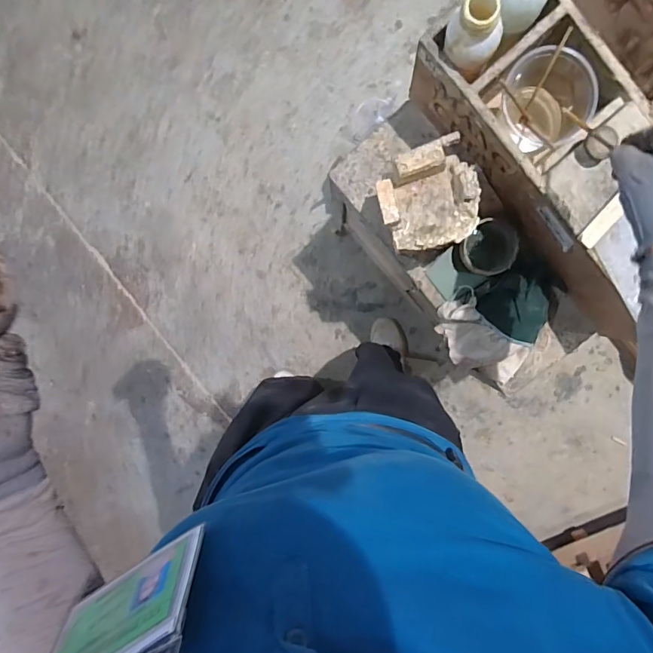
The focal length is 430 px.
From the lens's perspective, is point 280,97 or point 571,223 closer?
point 571,223

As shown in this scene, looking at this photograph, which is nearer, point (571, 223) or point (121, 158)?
point (571, 223)

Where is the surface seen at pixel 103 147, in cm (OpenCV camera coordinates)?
(-66.8, -54.0, 143.1)

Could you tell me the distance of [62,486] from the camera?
1.673 m

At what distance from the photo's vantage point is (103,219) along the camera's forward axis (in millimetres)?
1453

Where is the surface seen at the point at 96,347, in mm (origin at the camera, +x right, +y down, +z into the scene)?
(-744, 75, 1503)

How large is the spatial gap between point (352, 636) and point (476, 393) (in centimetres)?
122.6

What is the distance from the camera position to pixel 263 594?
0.724ft

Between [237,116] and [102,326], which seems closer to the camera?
[237,116]

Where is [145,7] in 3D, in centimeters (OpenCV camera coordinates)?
(-51.1, -91.4, 136.5)

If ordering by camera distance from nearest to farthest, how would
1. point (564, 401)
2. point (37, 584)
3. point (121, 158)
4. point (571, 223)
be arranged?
point (37, 584)
point (571, 223)
point (564, 401)
point (121, 158)

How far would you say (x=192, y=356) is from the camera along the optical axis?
1451 mm

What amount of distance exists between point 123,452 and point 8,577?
137.7 cm

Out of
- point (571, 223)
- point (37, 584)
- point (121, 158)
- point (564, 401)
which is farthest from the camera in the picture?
point (121, 158)

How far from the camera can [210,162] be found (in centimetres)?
136.6

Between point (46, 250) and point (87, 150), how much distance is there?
0.343m

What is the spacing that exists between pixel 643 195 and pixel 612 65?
0.280 meters

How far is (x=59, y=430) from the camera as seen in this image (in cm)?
165.3

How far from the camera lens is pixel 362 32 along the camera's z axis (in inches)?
49.08

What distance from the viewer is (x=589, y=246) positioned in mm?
516

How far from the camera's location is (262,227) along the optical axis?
1.355m

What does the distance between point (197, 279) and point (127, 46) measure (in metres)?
0.697

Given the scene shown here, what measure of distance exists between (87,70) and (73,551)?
1476 mm
